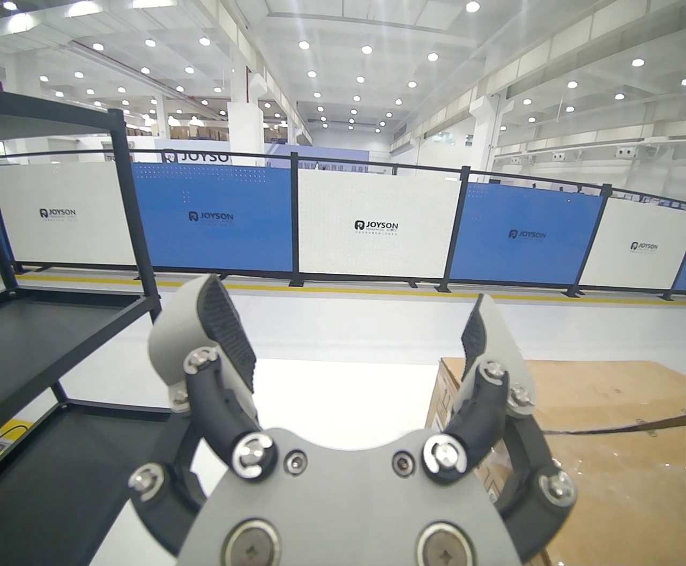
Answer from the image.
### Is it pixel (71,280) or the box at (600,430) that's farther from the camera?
Pixel (71,280)

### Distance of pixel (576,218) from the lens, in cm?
227.7 cm

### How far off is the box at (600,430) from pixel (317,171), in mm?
2256 mm

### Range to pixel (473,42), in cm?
435.5 cm

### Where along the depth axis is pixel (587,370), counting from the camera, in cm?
29.1 cm

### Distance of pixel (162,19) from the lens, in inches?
139.0 in

